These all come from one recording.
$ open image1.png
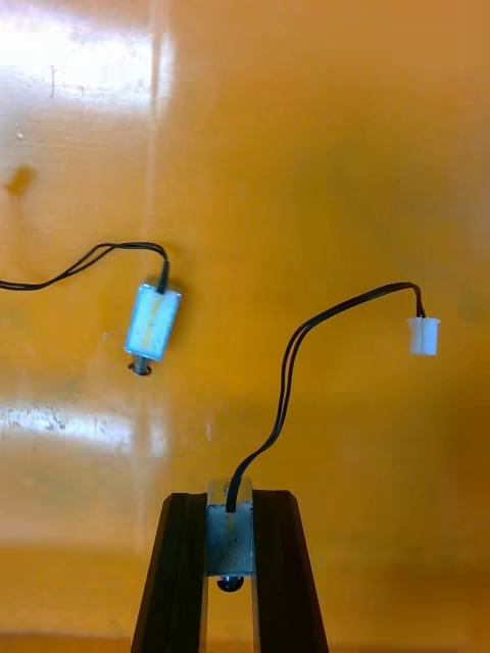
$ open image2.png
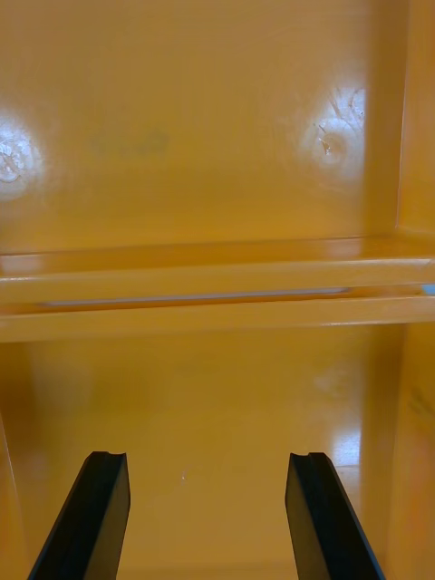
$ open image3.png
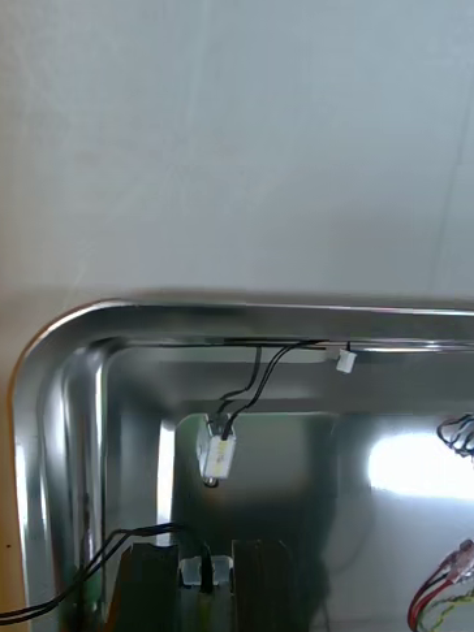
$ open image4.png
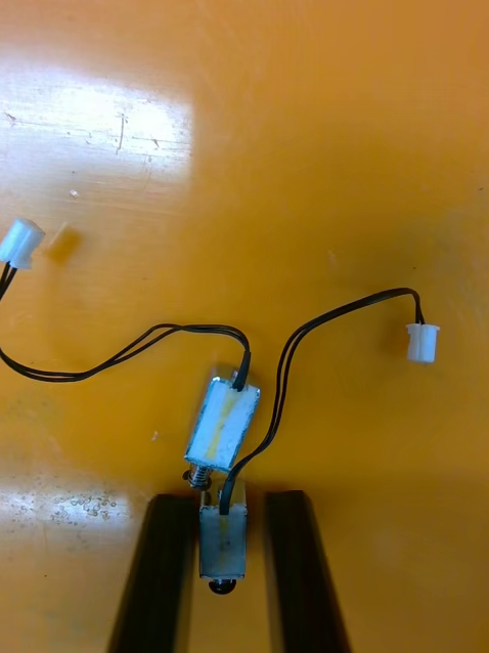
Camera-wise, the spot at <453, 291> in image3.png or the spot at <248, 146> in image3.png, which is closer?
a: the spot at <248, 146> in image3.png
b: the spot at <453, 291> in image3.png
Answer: a
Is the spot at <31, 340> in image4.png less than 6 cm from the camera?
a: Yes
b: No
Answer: b
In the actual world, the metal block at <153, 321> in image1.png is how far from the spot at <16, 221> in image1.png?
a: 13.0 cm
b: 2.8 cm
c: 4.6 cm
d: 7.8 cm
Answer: c
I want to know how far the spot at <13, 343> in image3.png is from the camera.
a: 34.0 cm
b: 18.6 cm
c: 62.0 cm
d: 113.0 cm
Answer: b
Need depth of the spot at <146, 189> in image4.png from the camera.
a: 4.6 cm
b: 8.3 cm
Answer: b
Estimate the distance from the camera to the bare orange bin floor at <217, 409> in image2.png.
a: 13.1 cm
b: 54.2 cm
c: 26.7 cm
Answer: c
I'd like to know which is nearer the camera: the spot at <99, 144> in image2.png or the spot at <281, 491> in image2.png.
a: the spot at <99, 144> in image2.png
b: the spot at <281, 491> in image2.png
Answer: a
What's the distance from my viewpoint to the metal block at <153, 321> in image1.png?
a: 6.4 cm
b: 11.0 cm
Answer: b
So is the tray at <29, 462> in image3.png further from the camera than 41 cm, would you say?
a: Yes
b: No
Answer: b
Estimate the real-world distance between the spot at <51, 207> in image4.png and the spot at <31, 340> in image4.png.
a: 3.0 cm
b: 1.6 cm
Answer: a
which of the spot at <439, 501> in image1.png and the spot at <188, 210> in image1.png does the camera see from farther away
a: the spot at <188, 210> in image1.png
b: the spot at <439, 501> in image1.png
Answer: b
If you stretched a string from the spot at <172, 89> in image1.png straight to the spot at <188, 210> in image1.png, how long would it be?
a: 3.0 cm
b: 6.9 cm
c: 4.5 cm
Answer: a
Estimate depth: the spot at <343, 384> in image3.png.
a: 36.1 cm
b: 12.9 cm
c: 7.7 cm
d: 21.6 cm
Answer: d
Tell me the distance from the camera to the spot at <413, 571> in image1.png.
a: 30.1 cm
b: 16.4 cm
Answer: b
